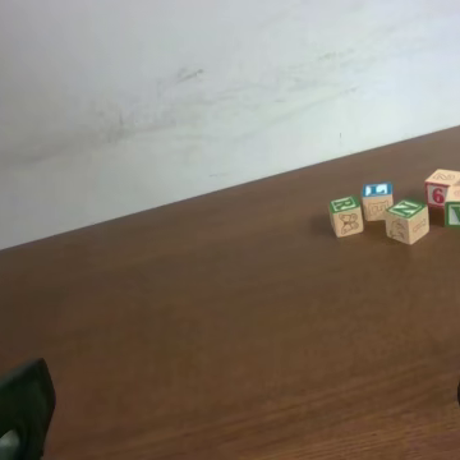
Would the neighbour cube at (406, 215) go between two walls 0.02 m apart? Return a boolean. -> false
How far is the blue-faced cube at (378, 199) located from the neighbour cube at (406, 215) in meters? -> about 0.050 m
